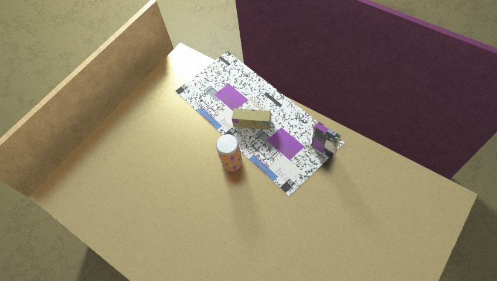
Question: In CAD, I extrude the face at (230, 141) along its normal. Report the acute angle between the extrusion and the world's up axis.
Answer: 0 degrees.

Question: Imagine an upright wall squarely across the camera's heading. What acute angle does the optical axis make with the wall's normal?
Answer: 61 degrees.

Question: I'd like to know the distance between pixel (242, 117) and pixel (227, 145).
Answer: 154 millimeters.

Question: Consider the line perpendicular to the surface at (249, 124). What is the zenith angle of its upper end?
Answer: 90 degrees.

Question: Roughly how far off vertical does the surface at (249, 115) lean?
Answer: 90 degrees.

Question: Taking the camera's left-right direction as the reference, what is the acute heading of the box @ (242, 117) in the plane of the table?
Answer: 8 degrees.

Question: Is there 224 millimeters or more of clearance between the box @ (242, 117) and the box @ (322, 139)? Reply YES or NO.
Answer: NO.

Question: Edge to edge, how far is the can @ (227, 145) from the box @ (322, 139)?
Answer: 220 millimeters.

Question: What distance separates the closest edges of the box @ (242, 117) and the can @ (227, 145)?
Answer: 92 millimeters.

